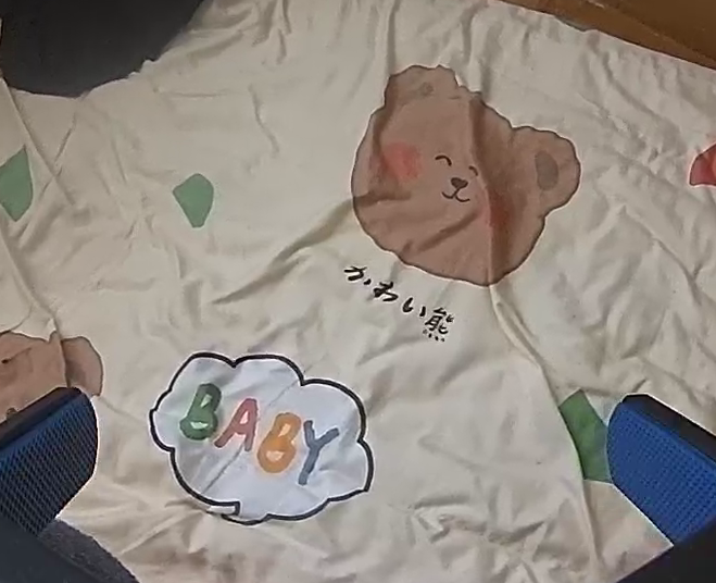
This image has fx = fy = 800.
Let me check the distance from the spot at (x=273, y=425) to the spot at (x=199, y=86). In centimeters, please.
35.1
Let me check the distance from the spot at (x=628, y=178) to the spot at (x=552, y=122). In centimeters, please.
8.8
Let me check the distance from the spot at (x=608, y=287) to the spot at (x=342, y=250). In centimeters, please.
22.2
Estimate the extra distance from the camera to the spot at (x=199, y=86) compared with the spot at (x=608, y=287). In centimeters, please.
14.0
